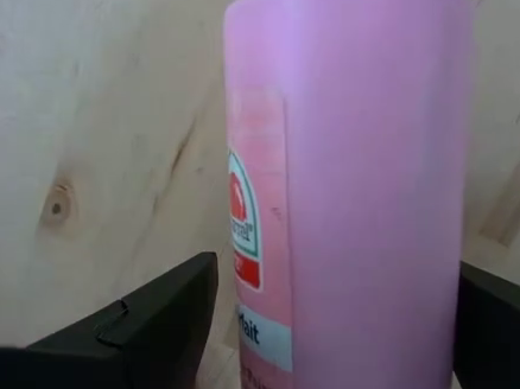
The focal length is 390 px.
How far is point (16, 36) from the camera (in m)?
0.10
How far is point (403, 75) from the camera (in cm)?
6.3
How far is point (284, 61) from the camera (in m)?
0.06
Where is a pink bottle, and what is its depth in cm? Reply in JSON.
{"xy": [347, 51], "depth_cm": 6.2}
